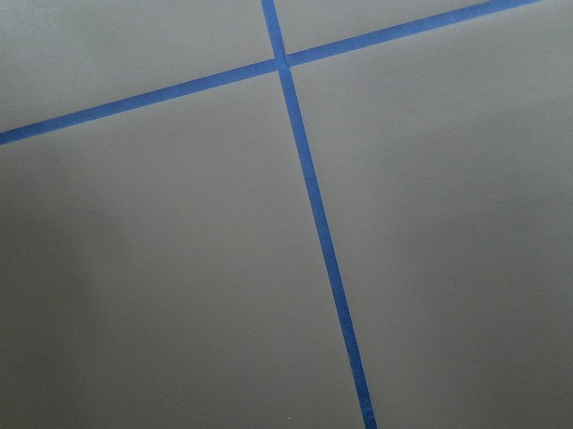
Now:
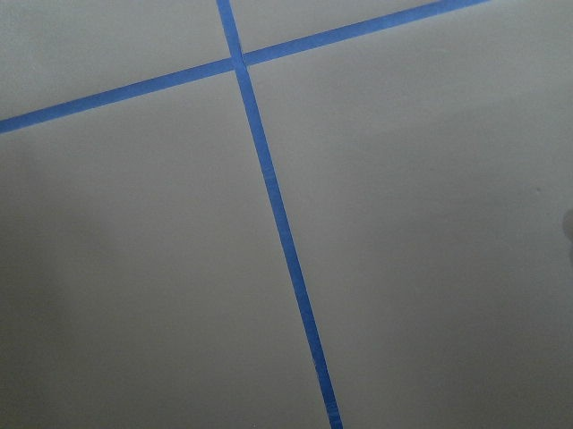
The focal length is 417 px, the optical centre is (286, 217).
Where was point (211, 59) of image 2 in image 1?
[255, 60]
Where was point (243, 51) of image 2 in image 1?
[287, 52]
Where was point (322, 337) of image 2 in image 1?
[358, 333]
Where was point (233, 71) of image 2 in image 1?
[276, 72]
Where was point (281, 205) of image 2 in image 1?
[320, 202]
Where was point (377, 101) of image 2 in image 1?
[417, 101]
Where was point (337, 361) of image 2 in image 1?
[371, 357]
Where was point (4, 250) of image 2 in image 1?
[55, 241]
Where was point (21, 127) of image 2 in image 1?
[74, 124]
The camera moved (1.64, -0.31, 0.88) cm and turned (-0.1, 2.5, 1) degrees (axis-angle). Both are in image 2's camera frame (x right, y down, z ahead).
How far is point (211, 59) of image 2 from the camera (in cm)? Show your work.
Same point in image 1: (255, 60)
Lens distortion: small
Without the rotation = (255, 60) rotated by (0.1, -2.5, -1) degrees = (234, 59)
Shift in x = 234 - 211 = 23 px
Pixels from centre = 234 - 286 = -52 px
Depth = (focal length * move right - pixels from centre * move ahead) / shift = (417 * 1.64 - (-52) * 0.88) / 23 = (683.88 - (-45.76)) / 23 = 729.64 / 23 = 31.7 cm
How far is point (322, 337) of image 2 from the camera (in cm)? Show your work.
Same point in image 1: (358, 333)
Lens distortion: small
Without the rotation = (358, 333) rotated by (0.1, -2.5, -1) degrees = (341, 330)
Shift in x = 341 - 322 = 19 px
Pixels from centre = 341 - 286 = 55 px
Depth = (focal length * move right - pixels from centre * move ahead) / shift = (417 * 1.64 - 55 * 0.88) / 19 = (683.88 - 48.4) / 19 = 635.48 / 19 = 33.4 cm
